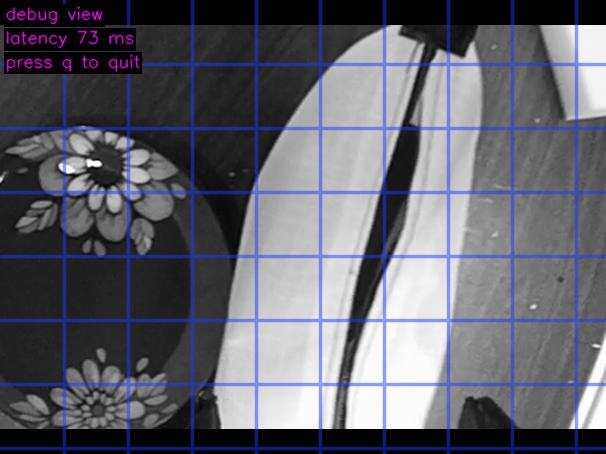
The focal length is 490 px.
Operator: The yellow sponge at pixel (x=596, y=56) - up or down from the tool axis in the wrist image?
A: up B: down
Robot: A: up
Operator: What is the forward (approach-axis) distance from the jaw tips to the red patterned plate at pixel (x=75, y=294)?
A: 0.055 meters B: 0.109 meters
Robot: B: 0.109 meters
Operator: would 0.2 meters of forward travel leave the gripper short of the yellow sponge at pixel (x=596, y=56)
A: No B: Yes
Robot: B: Yes
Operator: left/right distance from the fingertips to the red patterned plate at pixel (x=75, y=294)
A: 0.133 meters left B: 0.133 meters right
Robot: A: 0.133 meters left
